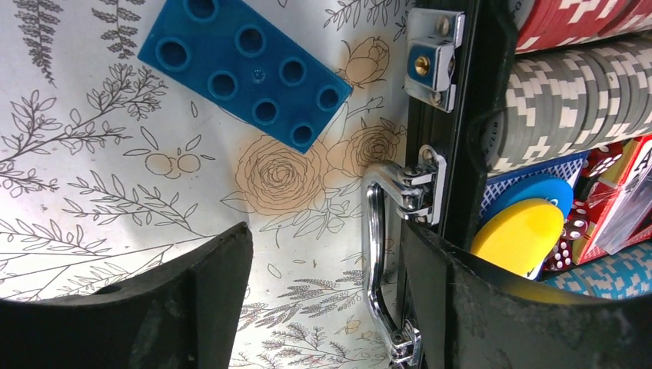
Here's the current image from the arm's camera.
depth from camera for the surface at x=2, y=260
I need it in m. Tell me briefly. About 0.126 metres from the camera.
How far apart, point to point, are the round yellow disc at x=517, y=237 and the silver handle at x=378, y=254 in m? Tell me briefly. Around 0.066 metres.
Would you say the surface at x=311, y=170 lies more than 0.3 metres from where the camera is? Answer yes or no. No.
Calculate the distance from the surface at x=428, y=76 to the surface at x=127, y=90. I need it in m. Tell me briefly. Around 0.097 metres, point to point.
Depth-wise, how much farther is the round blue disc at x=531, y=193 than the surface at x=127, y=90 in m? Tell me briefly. 0.034 metres, approximately.
